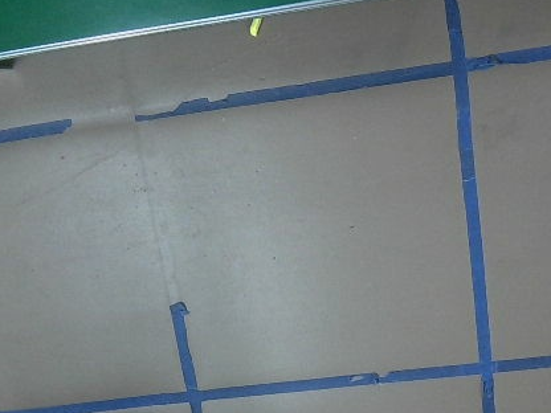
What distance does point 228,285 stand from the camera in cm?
50.6

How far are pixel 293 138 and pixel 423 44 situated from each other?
12.0 centimetres

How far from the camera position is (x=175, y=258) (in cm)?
50.9

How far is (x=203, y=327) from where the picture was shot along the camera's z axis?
0.52m

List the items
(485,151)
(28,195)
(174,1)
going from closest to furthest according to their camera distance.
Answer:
1. (174,1)
2. (485,151)
3. (28,195)

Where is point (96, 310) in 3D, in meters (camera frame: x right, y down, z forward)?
(-0.151, 0.088, 0.527)

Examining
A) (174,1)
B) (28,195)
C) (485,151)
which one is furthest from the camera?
(28,195)

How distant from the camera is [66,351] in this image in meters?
0.54

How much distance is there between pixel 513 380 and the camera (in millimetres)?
484

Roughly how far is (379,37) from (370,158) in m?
0.09

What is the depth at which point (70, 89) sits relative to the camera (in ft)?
1.63

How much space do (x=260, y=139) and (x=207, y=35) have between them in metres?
0.09

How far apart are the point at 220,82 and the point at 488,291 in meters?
0.27

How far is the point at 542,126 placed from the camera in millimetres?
448

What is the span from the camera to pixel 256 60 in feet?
1.55

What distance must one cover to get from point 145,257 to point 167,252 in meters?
0.02

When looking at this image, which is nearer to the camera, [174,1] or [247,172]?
[174,1]

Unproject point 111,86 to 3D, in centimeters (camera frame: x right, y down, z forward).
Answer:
(-12.7, -9.3, 49.2)

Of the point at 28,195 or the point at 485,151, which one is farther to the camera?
the point at 28,195

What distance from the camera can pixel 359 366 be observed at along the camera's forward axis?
501 millimetres

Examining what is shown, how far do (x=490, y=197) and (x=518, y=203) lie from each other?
0.071 feet

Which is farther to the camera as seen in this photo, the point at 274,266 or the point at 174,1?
the point at 274,266

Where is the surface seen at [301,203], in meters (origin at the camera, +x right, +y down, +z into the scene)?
(0.021, -0.003, 0.485)
